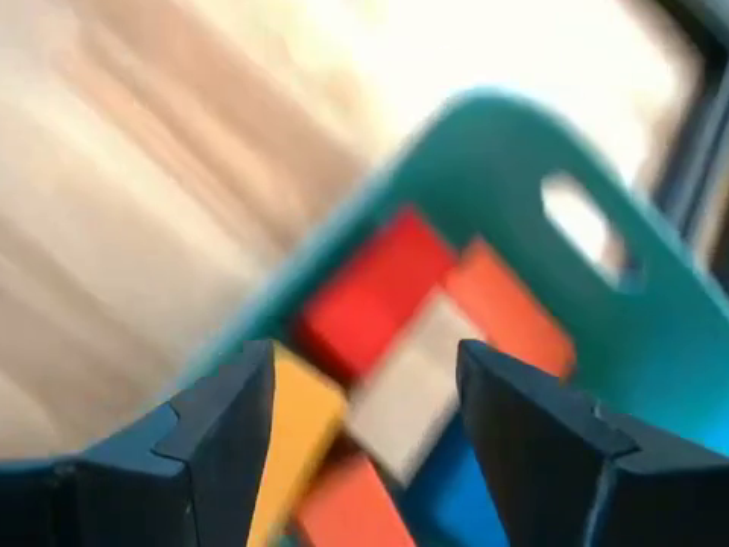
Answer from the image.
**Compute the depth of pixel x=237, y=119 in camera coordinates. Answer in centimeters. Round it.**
Maybe 20 cm.

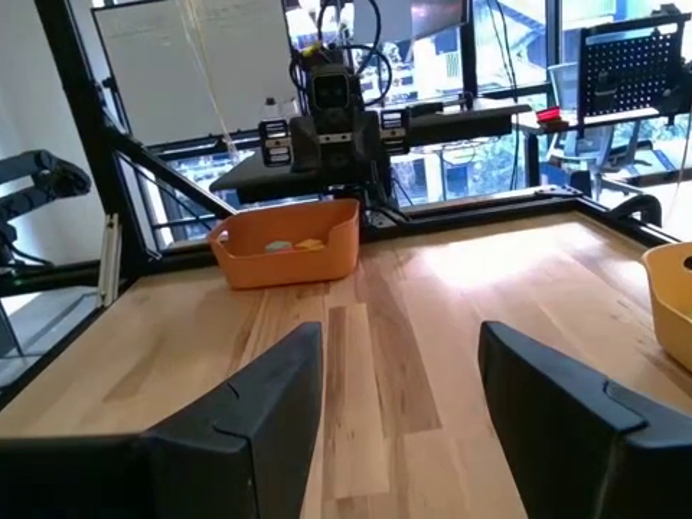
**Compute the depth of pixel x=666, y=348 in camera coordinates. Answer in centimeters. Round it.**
Maybe 37 cm.

